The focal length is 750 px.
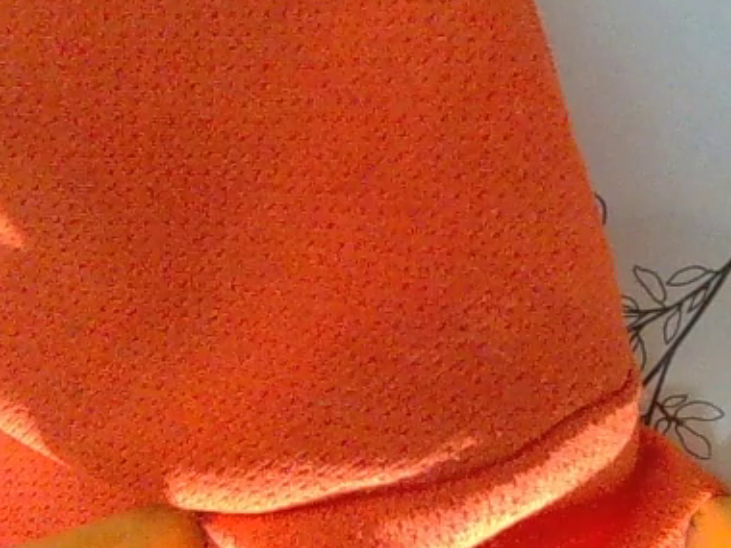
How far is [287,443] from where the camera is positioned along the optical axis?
8.3cm

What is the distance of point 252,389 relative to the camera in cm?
8.4

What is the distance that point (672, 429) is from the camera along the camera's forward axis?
0.085 meters

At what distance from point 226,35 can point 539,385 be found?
0.048 meters

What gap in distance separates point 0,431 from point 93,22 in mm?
51

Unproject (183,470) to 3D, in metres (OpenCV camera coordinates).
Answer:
(-0.020, 0.022, 0.086)

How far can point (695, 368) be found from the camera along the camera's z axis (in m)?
0.081

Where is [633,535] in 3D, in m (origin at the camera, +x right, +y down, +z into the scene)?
(0.031, 0.030, 0.085)

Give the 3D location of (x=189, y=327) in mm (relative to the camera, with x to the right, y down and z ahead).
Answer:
(-19, 6, 85)

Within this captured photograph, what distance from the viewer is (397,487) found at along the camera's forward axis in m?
0.083

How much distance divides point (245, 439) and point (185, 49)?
0.041 meters

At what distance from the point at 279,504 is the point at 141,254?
3.1 centimetres

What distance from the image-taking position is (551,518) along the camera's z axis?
0.087 metres

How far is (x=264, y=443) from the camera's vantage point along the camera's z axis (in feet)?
0.273

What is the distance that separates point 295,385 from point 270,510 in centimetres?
1.5

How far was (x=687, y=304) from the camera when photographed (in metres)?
0.079

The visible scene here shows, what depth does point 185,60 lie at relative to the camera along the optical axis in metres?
0.077
